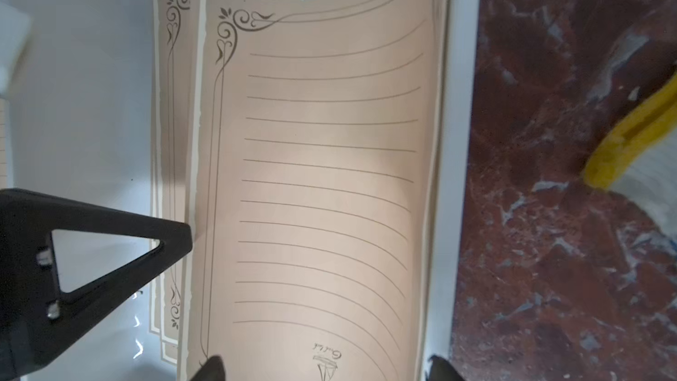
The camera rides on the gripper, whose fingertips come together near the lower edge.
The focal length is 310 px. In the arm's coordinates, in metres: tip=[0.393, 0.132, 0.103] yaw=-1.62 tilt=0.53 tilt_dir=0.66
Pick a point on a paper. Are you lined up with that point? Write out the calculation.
Paper: at (317, 67)
Spot straight below the gripper: (378, 281)
Error right in the picture ≈ -0.038 m
Error up in the picture ≈ 0.112 m
Picture right, in the arm's axes = (cos(yaw), sin(yaw)) = (cos(-1.62), sin(-1.62)) = (-0.049, -0.999)
Picture up, in the arm's axes = (-sin(yaw), cos(yaw)) = (0.999, -0.049)
Move = error right * picture right + error up * picture up = -0.038 * (-0.049, -0.999) + 0.112 * (0.999, -0.049) = (0.114, 0.032) m
Goal = tip + move = (0.393, 0.132) + (0.114, 0.032) = (0.507, 0.164) m
Length of the move = sqrt(0.114^2 + 0.032^2) = 0.118 m
Lined up (within 0.02 m)? 0.118 >= 0.02, so no
